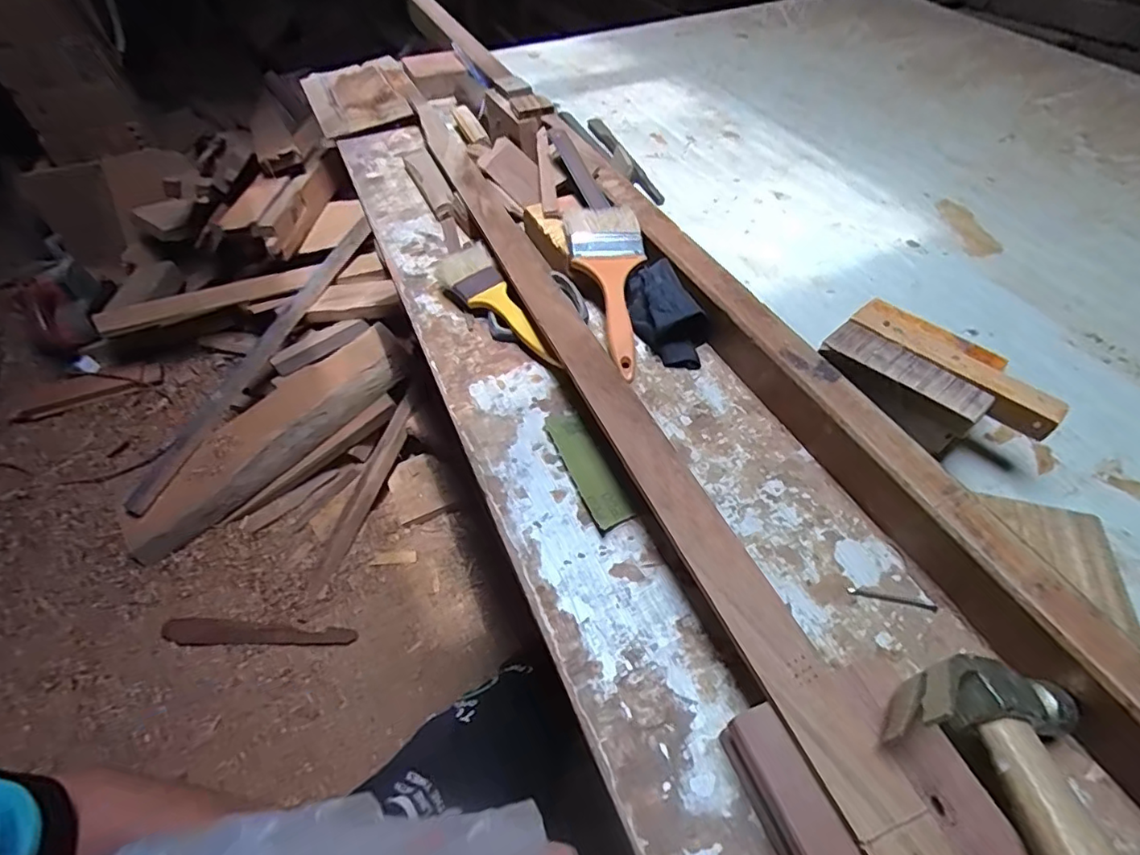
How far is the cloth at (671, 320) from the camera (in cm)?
50.3
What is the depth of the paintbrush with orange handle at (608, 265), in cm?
51.8
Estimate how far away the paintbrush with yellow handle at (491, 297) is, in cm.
52.3
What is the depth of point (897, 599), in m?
0.353
